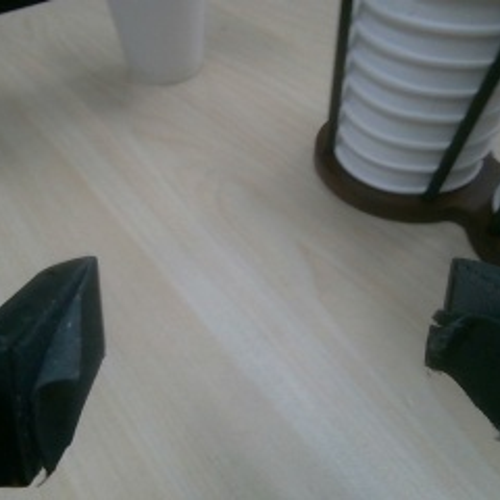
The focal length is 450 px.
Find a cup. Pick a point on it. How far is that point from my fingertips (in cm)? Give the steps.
Where the fingertips would meet: at (264, 276), depth ≈ 11.2 cm
Cup: at (159, 26), depth ≈ 32.7 cm
Forward = object depth - fingertip depth = 32.7 - 11.2 = 21.5 cm
Right of the fingertips ≈ -5.9 cm
Down from the fingertips ≈ -16.9 cm
Straight-line distance = √(forward² + right² + down²) = √(21.5² + (-5.9)² + (-16.9)²) = 28.0 cm
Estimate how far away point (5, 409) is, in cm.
6.4
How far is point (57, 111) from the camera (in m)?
0.340
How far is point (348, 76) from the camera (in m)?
0.237
